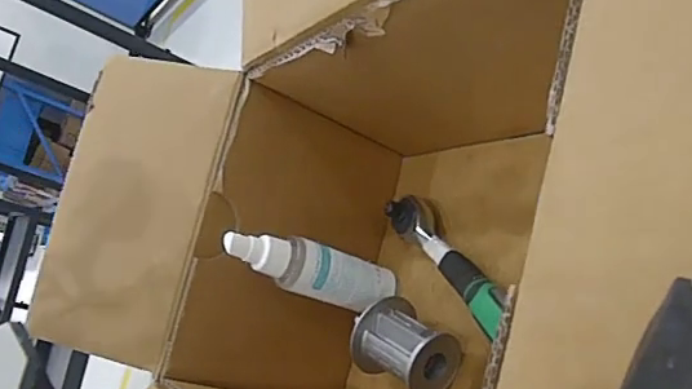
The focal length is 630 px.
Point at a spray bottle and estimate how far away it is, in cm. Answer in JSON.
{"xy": [311, 268], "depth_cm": 43.0}
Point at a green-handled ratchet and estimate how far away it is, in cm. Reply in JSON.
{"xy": [455, 261], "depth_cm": 42.1}
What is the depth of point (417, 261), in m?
0.48
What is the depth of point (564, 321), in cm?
17.7
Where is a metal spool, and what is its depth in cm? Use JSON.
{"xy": [399, 350], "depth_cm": 39.3}
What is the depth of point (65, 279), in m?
0.44
